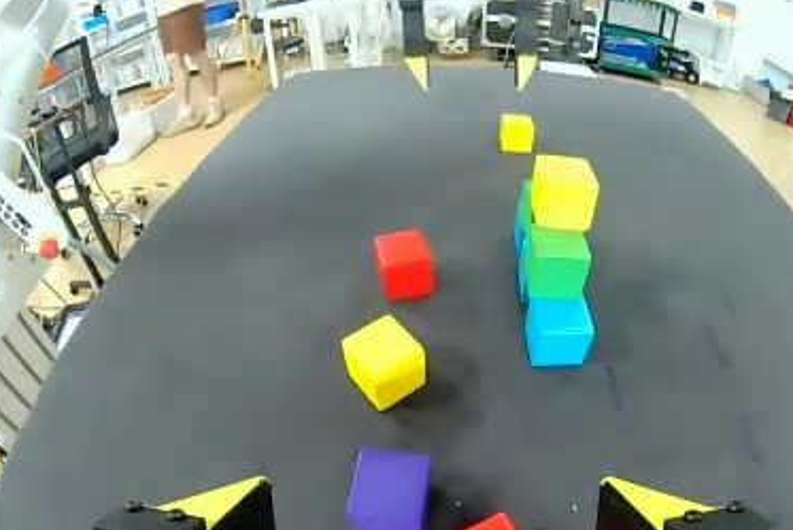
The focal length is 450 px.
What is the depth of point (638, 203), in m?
0.38
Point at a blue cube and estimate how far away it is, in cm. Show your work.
Position in the image: (558, 330)
Edge pixels: (560, 299), (560, 365)
Apparent size = 365 − 299 = 66 px
Physical size ≈ 3.6 cm
Depth = focal length × physical size ÷ apparent size = 450 × 3.6 ÷ 66 = 24.5 cm
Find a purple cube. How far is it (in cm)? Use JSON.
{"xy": [387, 497], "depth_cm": 16.7}
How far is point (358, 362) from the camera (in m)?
0.22
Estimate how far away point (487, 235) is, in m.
0.33
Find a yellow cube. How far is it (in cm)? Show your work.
Position in the image: (383, 358)
Edge pixels: (364, 326), (407, 394)
Apparent size = √((407 − 364)² + (394 − 326)²) = 80 px
Physical size ≈ 4.1 cm
Depth = focal length × physical size ÷ apparent size = 450 × 4.1 ÷ 80 = 23.1 cm
